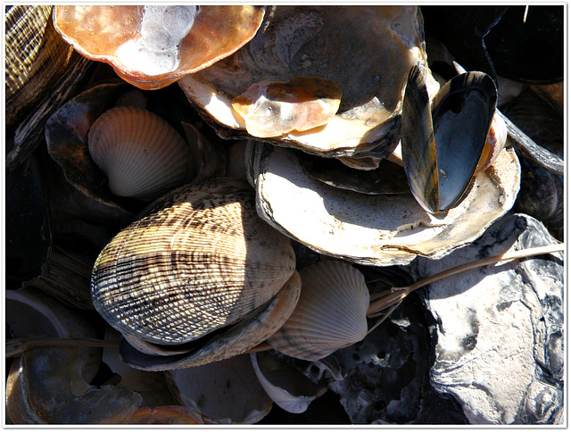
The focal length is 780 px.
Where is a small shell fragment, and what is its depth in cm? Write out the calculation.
Pixel: (287, 105)
Edge pixels: (236, 112), (340, 97)
Apparent span = sqrt((340 - 236)**2 + (112 - 97)**2) = 105 px
Actual span ~ 2.4 cm
Depth = focal length * actual span / apparent span = 780 * 2.4 / 105 = 17.8 cm
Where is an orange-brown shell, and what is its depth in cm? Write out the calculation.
Pixel: (127, 28)
Edge pixels: (55, 28), (252, 37)
Apparent span = sqrt((252 - 55)**2 + (37 - 28)**2) = 197 px
Actual span ~ 4.4 cm
Depth = focal length * actual span / apparent span = 780 * 4.4 / 197 = 17.4 cm
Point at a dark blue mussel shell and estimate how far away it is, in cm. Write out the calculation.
Pixel: (445, 136)
Edge pixels: (427, 211), (459, 75)
Apparent span = sqrt((459 - 427)**2 + (211 - 75)**2) = 140 px
Actual span ~ 3.0 cm
Depth = focal length * actual span / apparent span = 780 * 3.0 / 140 = 16.7 cm
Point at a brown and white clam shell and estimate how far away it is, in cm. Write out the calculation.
Pixel: (198, 274)
Edge pixels: (93, 294), (294, 256)
Apparent span = sqrt((294 - 93)**2 + (294 - 256)**2) = 205 px
Actual span ~ 4.6 cm
Depth = focal length * actual span / apparent span = 780 * 4.6 / 205 = 17.5 cm
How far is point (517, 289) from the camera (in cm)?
19.1
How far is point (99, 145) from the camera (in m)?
0.190
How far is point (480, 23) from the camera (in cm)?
17.7
